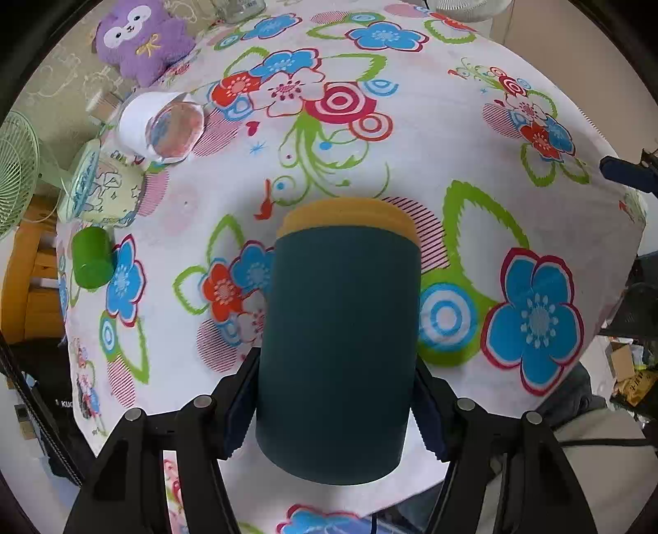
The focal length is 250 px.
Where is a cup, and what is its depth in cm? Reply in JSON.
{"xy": [337, 369], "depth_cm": 7.9}
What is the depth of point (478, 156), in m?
0.133
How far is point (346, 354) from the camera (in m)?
0.080
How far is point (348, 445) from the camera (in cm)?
7.5
